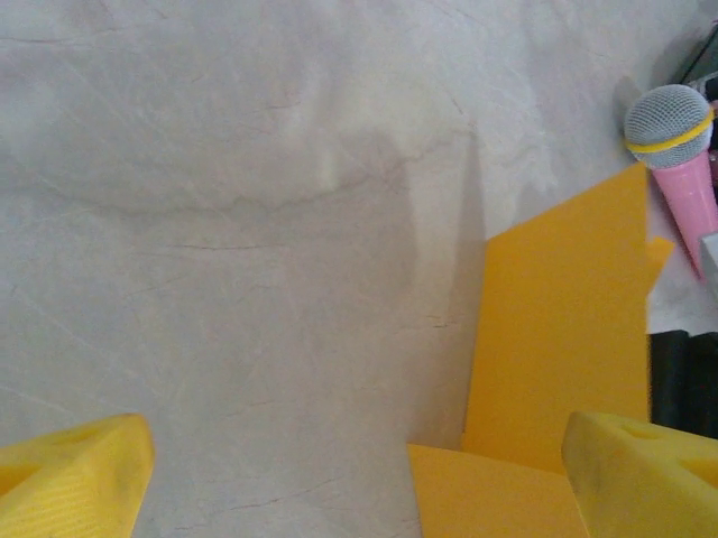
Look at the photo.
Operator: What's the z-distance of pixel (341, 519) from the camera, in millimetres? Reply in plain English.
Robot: 168mm or so.
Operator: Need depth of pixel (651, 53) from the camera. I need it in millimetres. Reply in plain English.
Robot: About 376mm from the camera.
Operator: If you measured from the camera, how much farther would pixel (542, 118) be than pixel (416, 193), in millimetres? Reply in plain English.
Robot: My estimate is 65mm.
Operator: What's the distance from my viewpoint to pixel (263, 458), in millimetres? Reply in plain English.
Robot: 154mm.
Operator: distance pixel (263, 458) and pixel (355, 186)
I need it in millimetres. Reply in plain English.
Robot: Just about 113mm.
